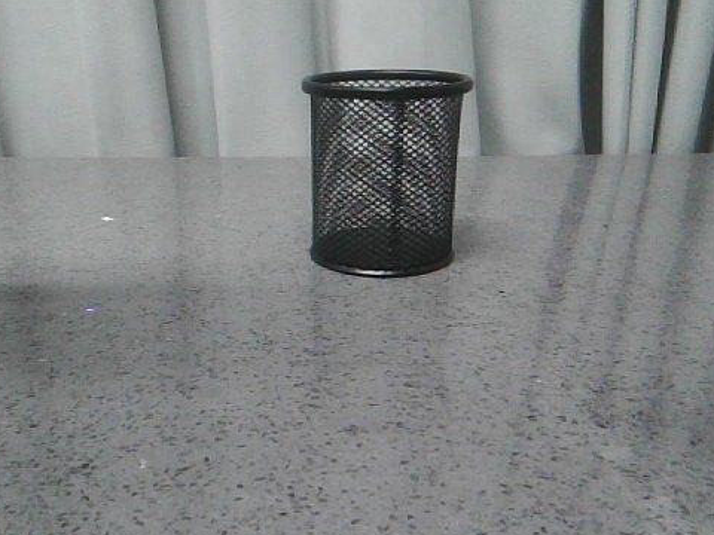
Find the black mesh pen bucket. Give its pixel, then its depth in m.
(391, 214), 0.371 m
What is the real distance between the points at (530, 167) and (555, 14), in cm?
13.7
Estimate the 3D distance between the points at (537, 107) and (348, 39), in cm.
19.3
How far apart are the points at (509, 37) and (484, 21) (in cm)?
2.9
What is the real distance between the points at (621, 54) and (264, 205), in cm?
34.7
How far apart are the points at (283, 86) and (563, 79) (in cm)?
25.9
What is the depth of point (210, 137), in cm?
70.2
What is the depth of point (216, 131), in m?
0.696
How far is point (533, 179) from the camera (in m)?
0.720
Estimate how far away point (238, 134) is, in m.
0.663
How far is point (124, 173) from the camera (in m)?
0.677
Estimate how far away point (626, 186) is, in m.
0.697
